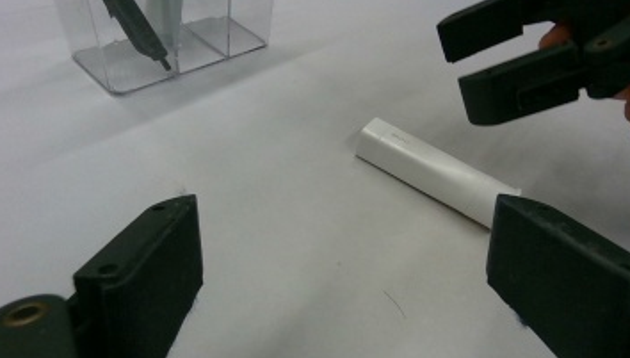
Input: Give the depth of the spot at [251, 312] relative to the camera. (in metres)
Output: About 0.155 m.
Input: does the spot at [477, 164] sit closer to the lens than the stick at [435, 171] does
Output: No
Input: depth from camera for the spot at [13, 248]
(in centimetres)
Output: It's 15.6 cm away.
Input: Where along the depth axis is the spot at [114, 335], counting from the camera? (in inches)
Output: 2.5 in.
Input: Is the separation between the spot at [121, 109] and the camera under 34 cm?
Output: Yes
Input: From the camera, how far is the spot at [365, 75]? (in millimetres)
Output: It's about 301 mm away.
